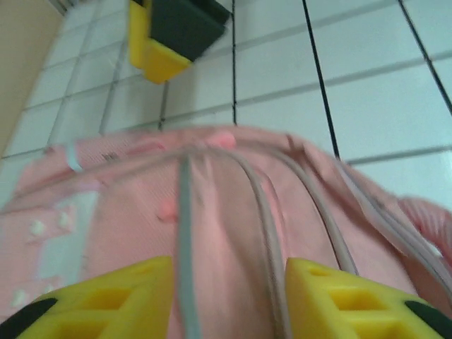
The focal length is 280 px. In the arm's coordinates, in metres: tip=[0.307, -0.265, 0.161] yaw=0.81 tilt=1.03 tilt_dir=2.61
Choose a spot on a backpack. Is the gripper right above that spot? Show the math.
Backpack: at (118, 218)
Spot straight below the gripper: (295, 306)
Offset right in the picture ≈ -0.112 m
Offset up in the picture ≈ 0.057 m
Picture right, in the arm's axes = (cos(yaw), sin(yaw)) = (cos(0.81), sin(0.81)) = (0.689, 0.724)
Picture up, in the arm's axes = (-sin(yaw), cos(yaw)) = (-0.724, 0.689)
Move = offset right × picture right + offset up × picture up = -0.112 × (0.689, 0.724) + 0.057 × (-0.724, 0.689) = (-0.118, -0.042) m
Goal = tip + move = (0.307, -0.265) + (-0.118, -0.042) = (0.189, -0.307) m
Distance to move = √((-0.118)² + (-0.042)²) = 0.125 m
Lined up (within 0.02 m)? 0.125 ≥ 0.02, so no
